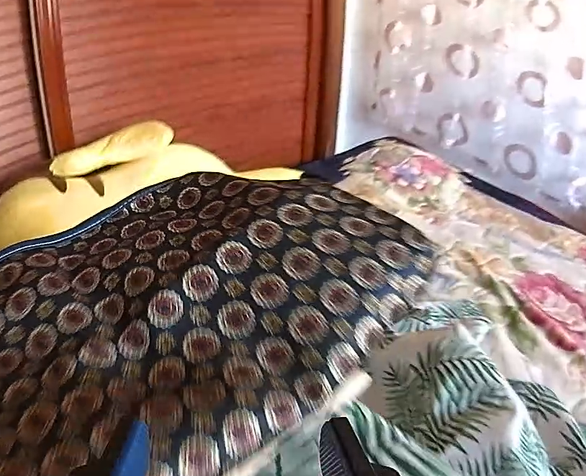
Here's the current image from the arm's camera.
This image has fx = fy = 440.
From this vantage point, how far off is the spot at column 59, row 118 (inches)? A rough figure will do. 33in from the camera.
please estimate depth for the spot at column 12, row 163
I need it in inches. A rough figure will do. It's roughly 31in from the lens.
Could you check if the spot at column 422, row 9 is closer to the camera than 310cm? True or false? true
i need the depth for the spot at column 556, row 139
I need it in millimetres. It's about 1489mm away.
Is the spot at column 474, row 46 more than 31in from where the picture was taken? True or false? true
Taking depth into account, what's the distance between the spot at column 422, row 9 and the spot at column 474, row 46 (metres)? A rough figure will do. Approximately 0.26m.
